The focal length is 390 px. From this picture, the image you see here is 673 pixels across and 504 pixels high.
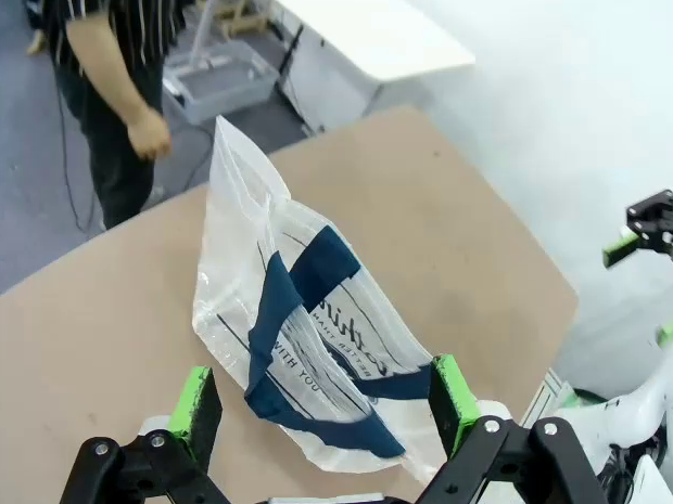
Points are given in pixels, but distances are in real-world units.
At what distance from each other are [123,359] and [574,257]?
142.4cm

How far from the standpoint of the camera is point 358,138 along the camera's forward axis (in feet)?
2.35

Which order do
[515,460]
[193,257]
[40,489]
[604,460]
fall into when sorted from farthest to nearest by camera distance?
[604,460] → [193,257] → [40,489] → [515,460]

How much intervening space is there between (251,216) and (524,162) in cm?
125.8

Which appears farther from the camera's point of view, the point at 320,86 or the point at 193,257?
the point at 320,86

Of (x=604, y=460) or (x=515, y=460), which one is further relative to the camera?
(x=604, y=460)

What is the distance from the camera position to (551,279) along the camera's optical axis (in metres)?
0.76

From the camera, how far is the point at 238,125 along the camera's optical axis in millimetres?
1847

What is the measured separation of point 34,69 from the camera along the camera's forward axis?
1.55m

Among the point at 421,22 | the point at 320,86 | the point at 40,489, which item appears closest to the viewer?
the point at 40,489

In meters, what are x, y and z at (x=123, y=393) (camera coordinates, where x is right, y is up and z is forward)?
(-0.236, -0.156, 0.371)

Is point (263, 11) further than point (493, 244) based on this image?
Yes

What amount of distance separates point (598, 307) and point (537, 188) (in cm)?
51.9

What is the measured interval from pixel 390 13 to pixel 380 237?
2.883 feet

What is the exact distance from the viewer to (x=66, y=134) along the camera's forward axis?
146.3 cm

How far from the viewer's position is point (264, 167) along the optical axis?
0.27m

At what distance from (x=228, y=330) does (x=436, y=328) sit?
30.8cm

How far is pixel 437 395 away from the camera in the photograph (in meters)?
0.13

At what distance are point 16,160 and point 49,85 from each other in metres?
0.54

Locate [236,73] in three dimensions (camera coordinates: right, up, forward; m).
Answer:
(-0.539, 0.967, 1.926)

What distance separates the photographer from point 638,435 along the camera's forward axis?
20.73 inches

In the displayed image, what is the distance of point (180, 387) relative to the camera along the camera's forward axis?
15.80 inches

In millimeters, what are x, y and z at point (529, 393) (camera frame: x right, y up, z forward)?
(332, -243, 590)
